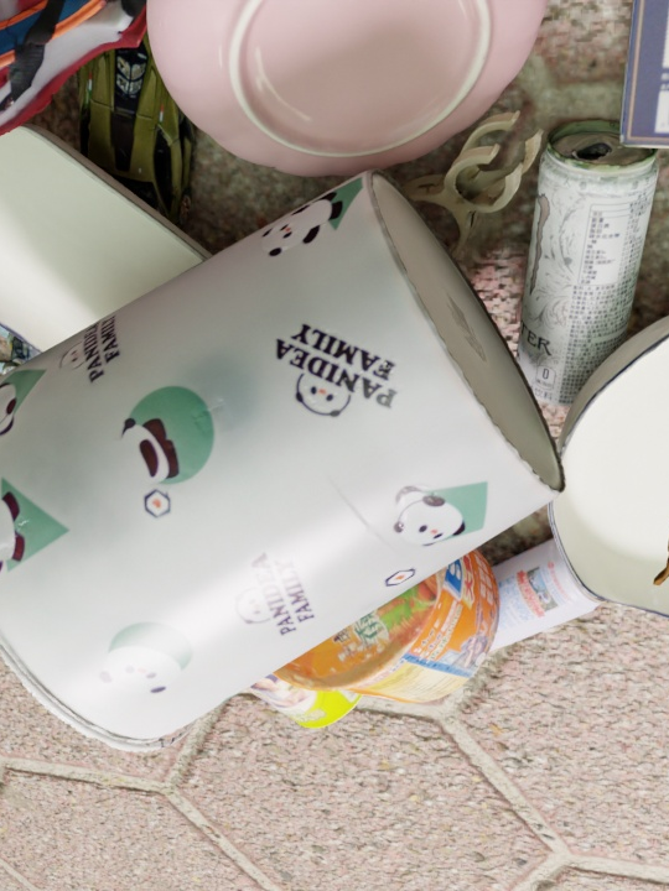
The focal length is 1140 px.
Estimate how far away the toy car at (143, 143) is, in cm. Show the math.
Opposite edges: (90, 61), (180, 223)
Real size ≈ 10.7 cm
Size in pixels = √((180 − 90)² + (223 − 61)²) = 185 px
Depth = focal length × real size / size in pixels = 1140 × 10.7 / 185 = 65.9 cm
